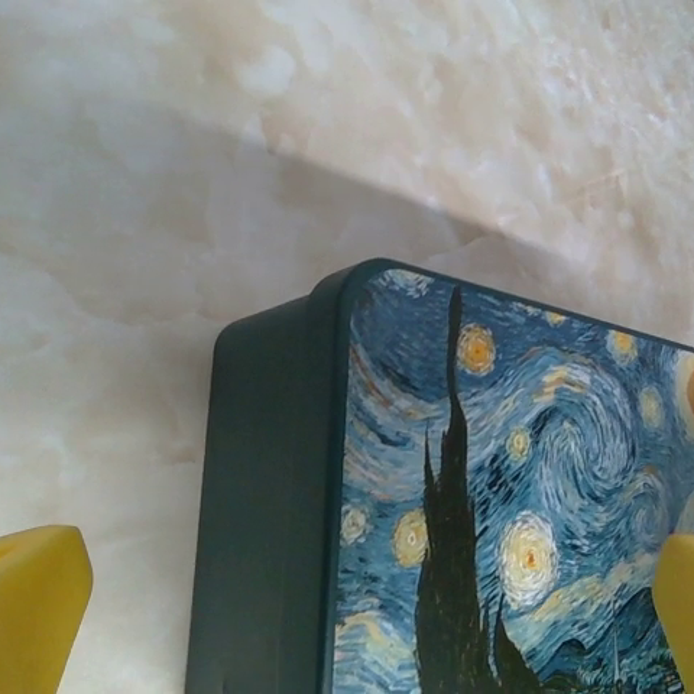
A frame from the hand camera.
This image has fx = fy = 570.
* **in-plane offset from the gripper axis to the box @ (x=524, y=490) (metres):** right: 0.039; down: 0.023
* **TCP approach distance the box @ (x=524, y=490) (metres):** 0.046
